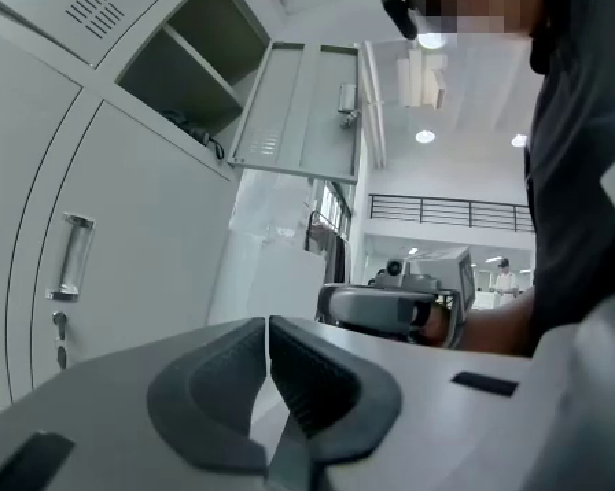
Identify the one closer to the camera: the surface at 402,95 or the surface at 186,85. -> The surface at 186,85.
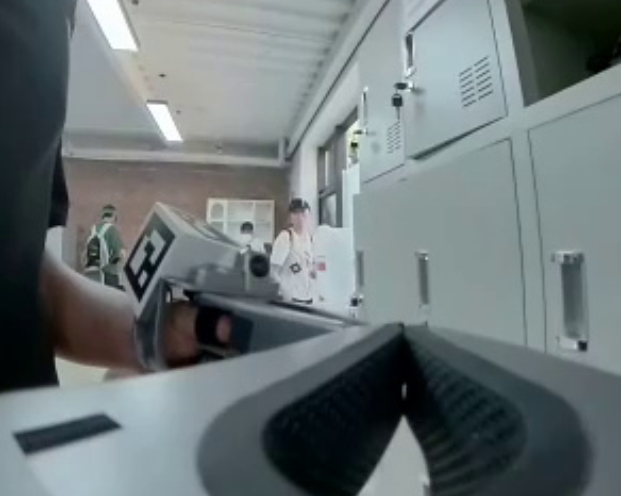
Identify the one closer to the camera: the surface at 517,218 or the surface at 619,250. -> The surface at 619,250.
